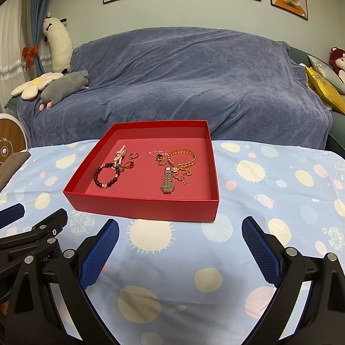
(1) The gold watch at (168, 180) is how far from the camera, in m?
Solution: 0.283
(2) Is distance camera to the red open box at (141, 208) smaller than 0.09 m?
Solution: No
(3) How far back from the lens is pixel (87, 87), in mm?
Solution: 1091
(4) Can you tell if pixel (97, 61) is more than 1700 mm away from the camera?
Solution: No
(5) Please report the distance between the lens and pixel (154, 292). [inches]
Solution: 6.1
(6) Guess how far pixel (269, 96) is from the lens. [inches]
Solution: 28.7
